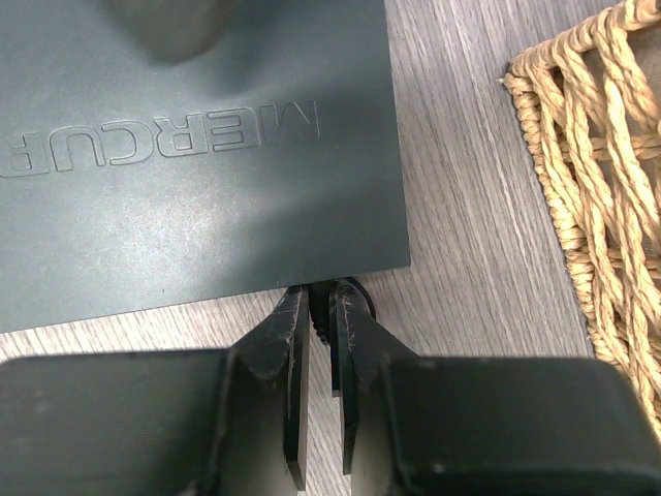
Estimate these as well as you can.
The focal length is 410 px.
Question: need distance the spot at (84, 176) to the spot at (478, 97)
[mm] No need to be exact.
Answer: 138mm.

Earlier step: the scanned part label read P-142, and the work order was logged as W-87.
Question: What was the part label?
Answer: The part label was P-142.

Question: Range to the small black plug at (321, 311) (mm)? No need to be exact.
Answer: 136mm.

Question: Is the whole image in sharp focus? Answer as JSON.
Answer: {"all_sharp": false, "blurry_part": "dark shape at the top left"}

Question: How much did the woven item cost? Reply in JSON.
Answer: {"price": null, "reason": "can't tell from the photo"}

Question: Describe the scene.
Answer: Two dark gripper fingers reach in from the bottom of the view, close to a thin black item at the edge of a dark, flat panel with raised lettering. The panel lies over a grey wood-grain surface. Part of a woven, straw-coloured basket-like object is visible on the right.

Question: Next, the distance between the spot at (113, 143) and the small black plug at (321, 311). [mm] No need to be exact.
Answer: 81mm.

